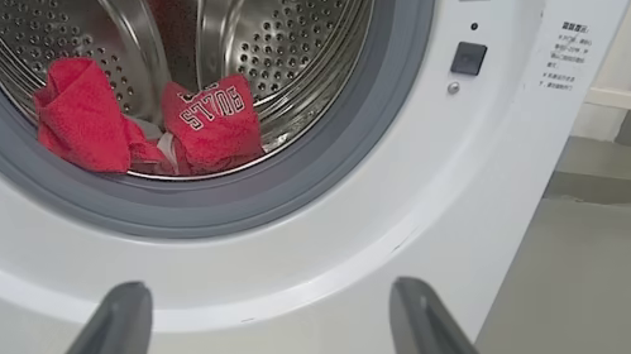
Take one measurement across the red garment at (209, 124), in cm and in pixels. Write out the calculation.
True size ≈ 7.1 cm
Endpoints: (169, 131), (255, 117)
Apparent size = √((255 − 169)² + (131 − 117)²) = 87 px
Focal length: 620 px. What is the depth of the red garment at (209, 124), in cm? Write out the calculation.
Distance = focal length × true size ÷ apparent size = 620 × 7.1 ÷ 87 = 50.6 cm
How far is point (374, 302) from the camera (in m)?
0.518
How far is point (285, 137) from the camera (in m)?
0.497
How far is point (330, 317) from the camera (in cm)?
52.3
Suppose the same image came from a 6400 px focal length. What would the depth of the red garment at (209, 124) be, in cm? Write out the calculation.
Distance = focal length × true size ÷ apparent size = 6400 × 7.1 ÷ 87 = 522.3 cm
